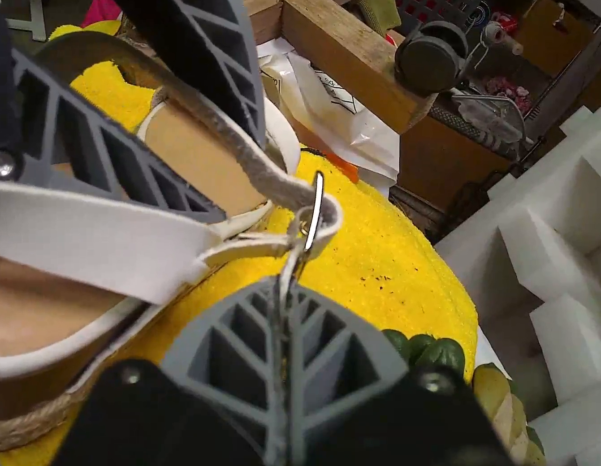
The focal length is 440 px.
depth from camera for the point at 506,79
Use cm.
205.3 centimetres
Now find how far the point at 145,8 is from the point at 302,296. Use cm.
8.6 centimetres
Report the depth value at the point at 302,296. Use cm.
10.6 centimetres
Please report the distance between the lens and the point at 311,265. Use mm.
256 millimetres
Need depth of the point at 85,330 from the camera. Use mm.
95 millimetres
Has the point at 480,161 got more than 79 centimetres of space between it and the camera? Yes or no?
Yes
